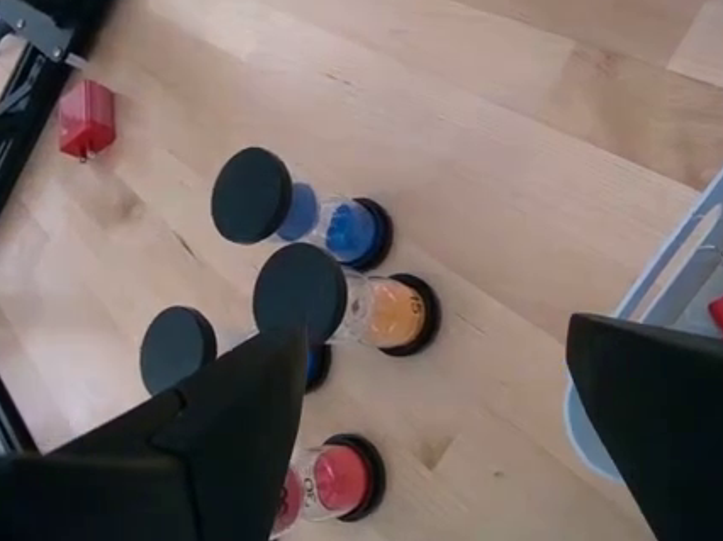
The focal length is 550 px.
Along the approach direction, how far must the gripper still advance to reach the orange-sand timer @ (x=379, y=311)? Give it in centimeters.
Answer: 14.6 centimeters
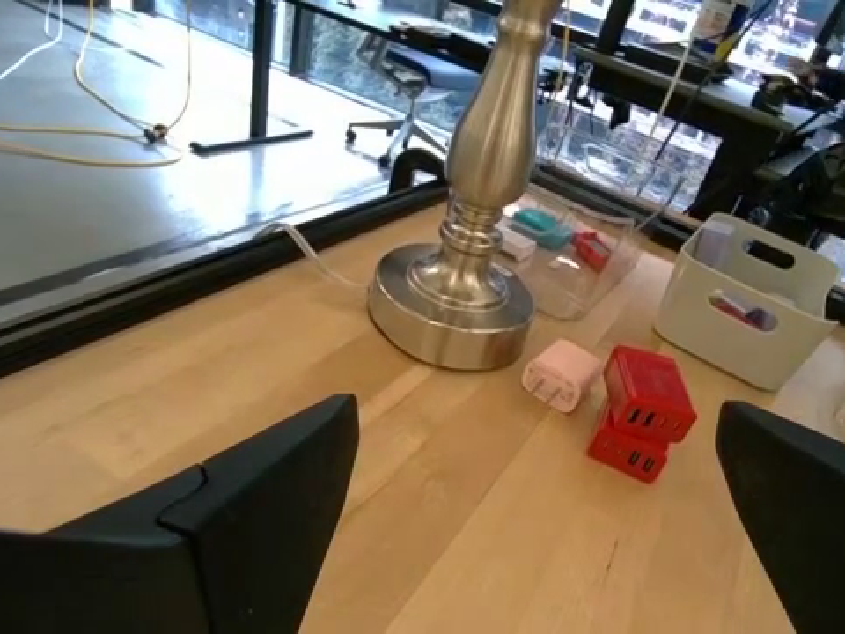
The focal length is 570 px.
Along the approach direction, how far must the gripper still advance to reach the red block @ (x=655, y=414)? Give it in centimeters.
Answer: 20.7 centimeters
